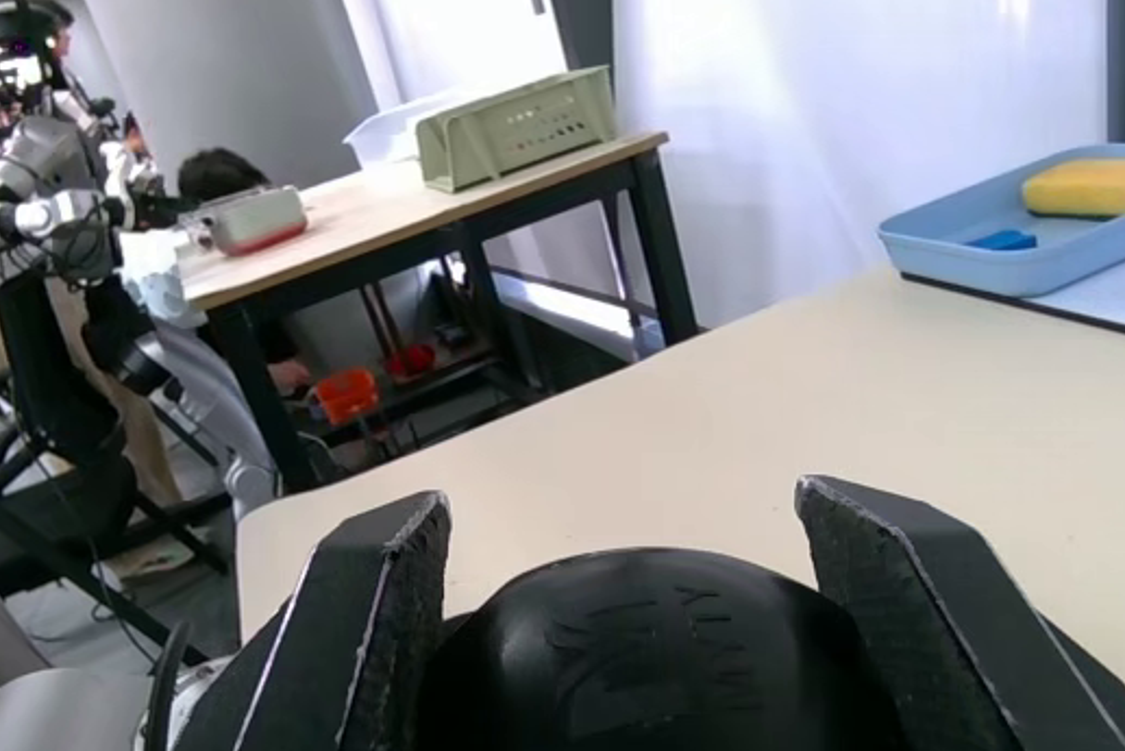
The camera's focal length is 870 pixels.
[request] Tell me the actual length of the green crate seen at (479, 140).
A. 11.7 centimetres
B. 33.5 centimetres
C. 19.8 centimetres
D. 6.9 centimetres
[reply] B
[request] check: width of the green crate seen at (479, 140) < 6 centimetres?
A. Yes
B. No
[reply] B
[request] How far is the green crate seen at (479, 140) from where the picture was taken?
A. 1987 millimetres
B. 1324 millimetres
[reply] B
